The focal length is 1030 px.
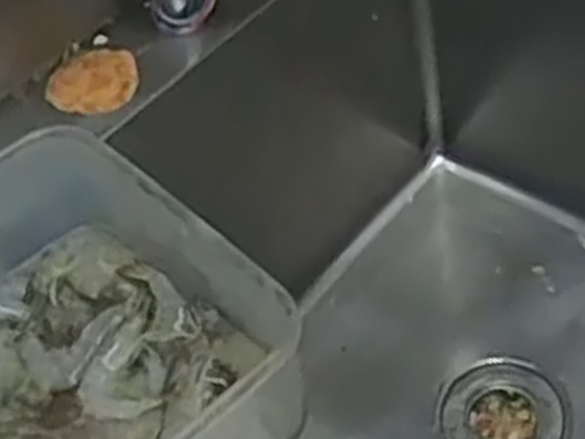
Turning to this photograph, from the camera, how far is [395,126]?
3.889 feet

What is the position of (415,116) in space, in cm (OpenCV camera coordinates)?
(14.0, -11.7, 116.0)

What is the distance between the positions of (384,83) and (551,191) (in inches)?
8.58

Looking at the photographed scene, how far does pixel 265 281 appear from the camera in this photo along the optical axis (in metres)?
0.542

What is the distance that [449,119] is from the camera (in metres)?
1.112

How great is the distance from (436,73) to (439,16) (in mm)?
75

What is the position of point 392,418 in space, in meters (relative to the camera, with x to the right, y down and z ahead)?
(0.095, 0.186, 0.980)

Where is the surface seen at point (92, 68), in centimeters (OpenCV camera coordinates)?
(-15.9, -12.2, 83.5)

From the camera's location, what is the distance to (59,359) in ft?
2.076

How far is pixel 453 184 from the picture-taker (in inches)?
45.06

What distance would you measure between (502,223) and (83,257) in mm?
565

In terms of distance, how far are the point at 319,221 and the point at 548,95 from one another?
0.379 m

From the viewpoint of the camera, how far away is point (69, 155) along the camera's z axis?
63.7 cm

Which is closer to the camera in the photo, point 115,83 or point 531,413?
point 115,83

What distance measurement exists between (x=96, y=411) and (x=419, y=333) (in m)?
0.491

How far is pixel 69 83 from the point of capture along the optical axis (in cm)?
82.3

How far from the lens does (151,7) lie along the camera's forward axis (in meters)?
0.875

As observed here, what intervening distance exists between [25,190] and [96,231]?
0.056m

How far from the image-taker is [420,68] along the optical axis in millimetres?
1095
